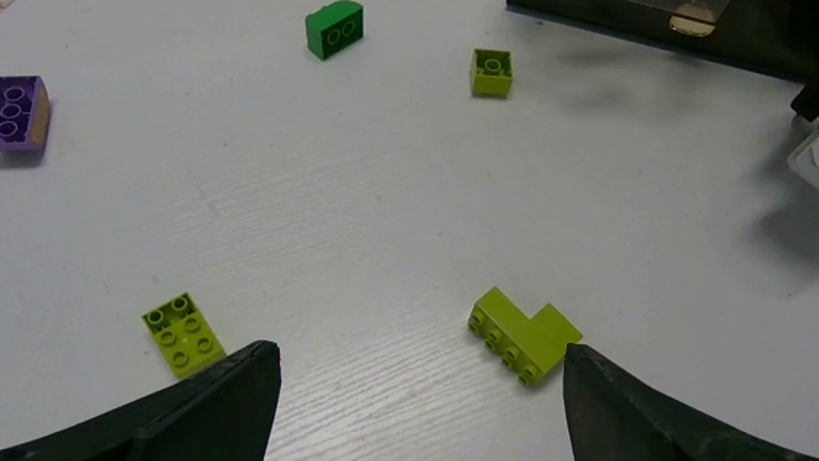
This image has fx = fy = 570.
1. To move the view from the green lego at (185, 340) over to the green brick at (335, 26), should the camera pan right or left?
right
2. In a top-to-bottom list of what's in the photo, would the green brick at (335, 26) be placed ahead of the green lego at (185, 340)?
yes
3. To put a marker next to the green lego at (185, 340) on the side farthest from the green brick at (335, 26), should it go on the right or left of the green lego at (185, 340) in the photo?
left
